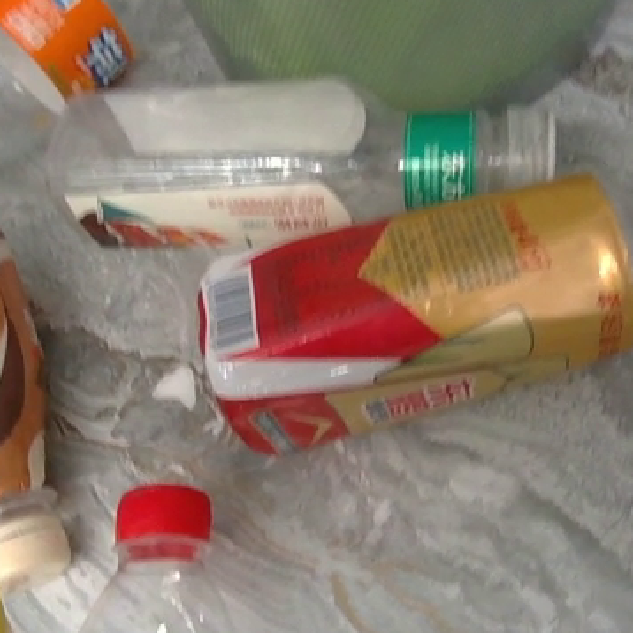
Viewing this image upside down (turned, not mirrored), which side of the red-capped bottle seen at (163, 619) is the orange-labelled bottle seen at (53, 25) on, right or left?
right

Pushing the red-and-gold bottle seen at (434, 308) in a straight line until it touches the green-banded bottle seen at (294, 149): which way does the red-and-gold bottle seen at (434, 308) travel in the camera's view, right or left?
left

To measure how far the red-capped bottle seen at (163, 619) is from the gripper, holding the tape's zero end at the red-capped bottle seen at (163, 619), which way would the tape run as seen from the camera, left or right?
right

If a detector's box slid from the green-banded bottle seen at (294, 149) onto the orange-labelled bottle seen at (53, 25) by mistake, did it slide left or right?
left

